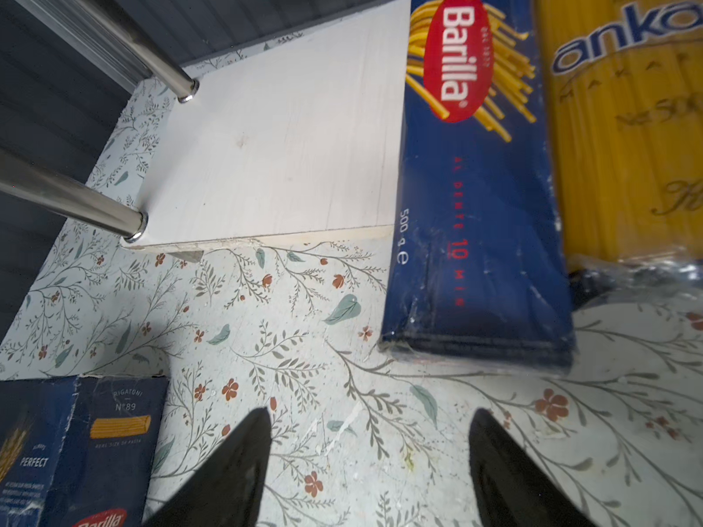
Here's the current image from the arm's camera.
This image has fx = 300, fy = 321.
Estimate the sideways and vertical offset of the narrow Barilla box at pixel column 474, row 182 from the gripper's line of sight.
Answer: Right by 44 mm, up by 59 mm
Relative to the hand, does the ankara bag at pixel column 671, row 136 fall on the left or right?
Answer: Right
How far is the ankara bag from the tool's pointing line, up or down, in the wrist camera image?
Answer: Up by 75 mm
How far in front of the end effector tip, along its axis, is the ankara bag?
Answer: 56 mm
What's the forward offset of the narrow Barilla box from the fingertips along the tool axis?
Answer: 57 mm
